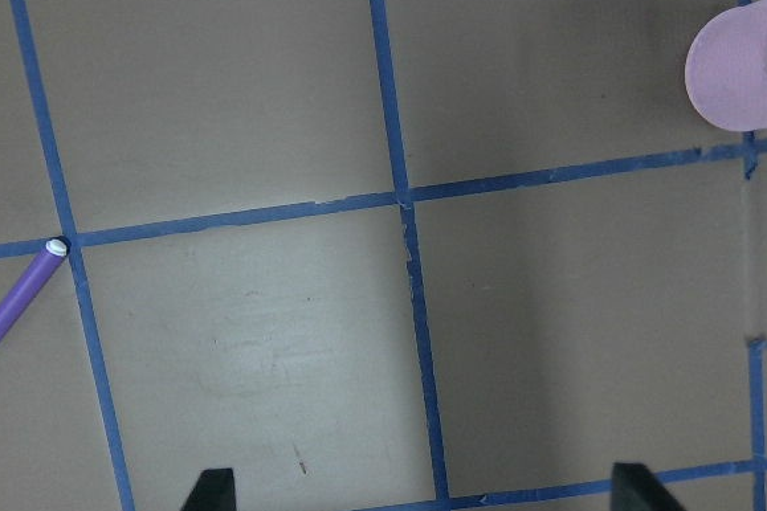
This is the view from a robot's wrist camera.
In an upside-down mirrored copy of this picture, flipped only top to bottom, which half holds the cup at (746,65): left or right? right
Which half of the picture (right or left) would you mask so that the purple pen at (11,314) stays visible? right
If you index the photo as a matrix with rows counted from the top, does the cup at (746,65) sit in a later row than the purple pen at (11,314)? no
